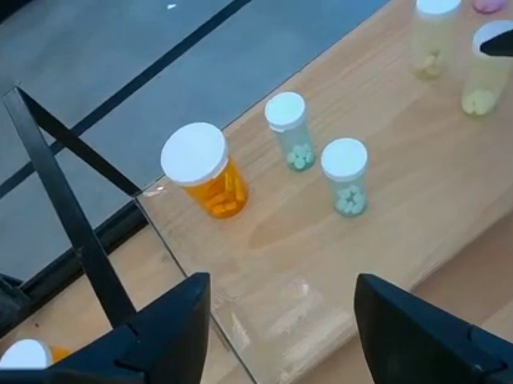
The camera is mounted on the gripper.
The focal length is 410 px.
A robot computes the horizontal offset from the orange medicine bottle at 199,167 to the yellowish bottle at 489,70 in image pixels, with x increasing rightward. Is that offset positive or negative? positive
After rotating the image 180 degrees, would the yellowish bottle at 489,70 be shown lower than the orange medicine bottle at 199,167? yes
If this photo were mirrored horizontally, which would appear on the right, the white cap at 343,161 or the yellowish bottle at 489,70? the white cap
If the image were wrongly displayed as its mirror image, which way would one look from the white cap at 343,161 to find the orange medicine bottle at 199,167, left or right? right
